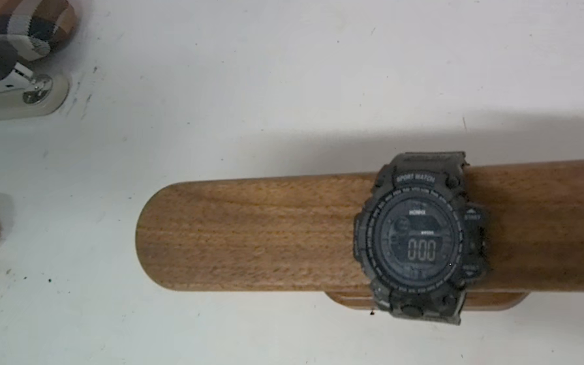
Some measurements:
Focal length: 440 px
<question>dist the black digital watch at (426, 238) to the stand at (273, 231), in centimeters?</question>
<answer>7.6</answer>
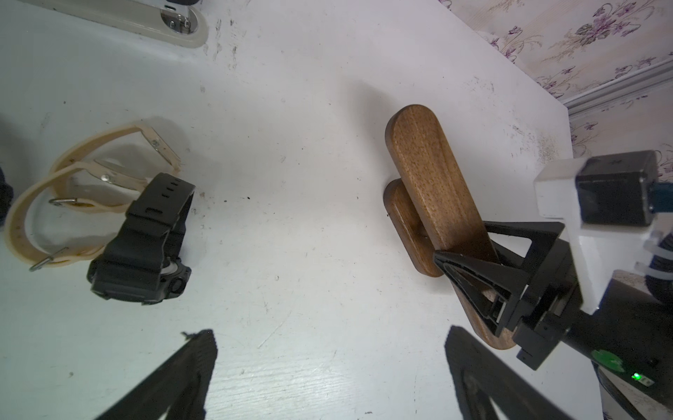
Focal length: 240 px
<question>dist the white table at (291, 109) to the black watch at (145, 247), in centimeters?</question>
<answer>18.4</answer>
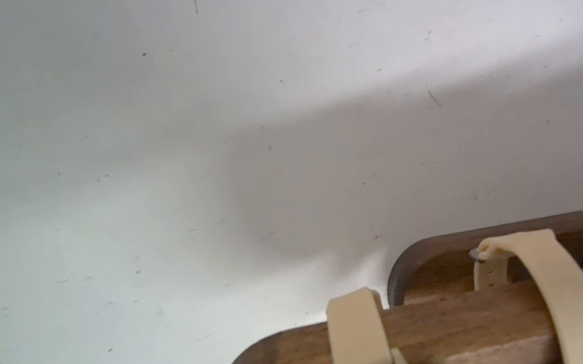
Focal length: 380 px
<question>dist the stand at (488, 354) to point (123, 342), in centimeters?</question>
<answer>15.7</answer>
